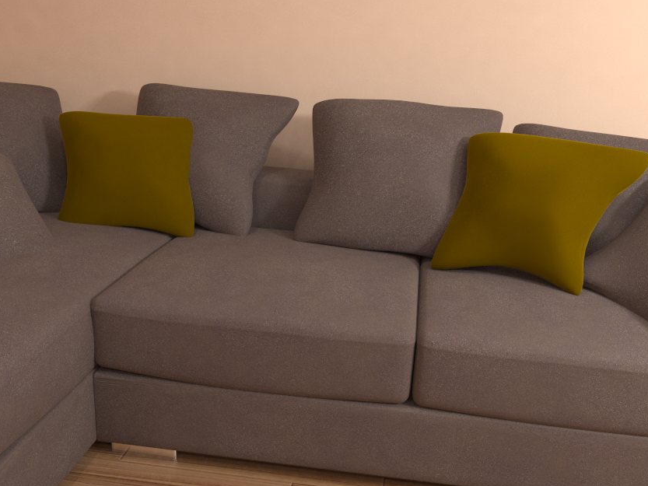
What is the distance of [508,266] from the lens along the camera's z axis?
240cm

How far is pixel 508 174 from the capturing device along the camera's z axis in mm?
2397

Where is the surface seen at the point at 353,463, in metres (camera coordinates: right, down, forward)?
(0.09, 0.69, 2.14)

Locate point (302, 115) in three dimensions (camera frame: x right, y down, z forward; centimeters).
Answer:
(-10, -61, 331)

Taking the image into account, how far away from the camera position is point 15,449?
1.79m

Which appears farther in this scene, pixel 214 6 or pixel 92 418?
pixel 214 6

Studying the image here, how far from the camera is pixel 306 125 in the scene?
3321 millimetres

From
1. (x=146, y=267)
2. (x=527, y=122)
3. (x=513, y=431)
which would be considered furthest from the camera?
(x=527, y=122)

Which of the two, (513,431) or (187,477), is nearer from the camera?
(513,431)

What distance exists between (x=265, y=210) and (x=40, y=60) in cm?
143

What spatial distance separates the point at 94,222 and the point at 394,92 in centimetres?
145

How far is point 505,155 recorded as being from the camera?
8.03 ft

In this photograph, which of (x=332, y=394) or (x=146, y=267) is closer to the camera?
(x=332, y=394)

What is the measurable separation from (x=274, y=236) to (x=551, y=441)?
1349mm

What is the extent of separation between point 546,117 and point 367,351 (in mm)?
1693

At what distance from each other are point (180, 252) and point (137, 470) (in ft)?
2.54

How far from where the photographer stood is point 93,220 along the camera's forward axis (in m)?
2.76

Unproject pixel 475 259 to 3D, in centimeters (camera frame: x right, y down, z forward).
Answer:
(54, 6, 244)

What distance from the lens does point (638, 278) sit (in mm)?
2164

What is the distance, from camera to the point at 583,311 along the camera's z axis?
2.14 m

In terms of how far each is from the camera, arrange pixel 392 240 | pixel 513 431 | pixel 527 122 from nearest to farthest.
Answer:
pixel 513 431, pixel 392 240, pixel 527 122

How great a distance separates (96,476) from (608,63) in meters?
2.64

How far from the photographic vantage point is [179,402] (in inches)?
85.3
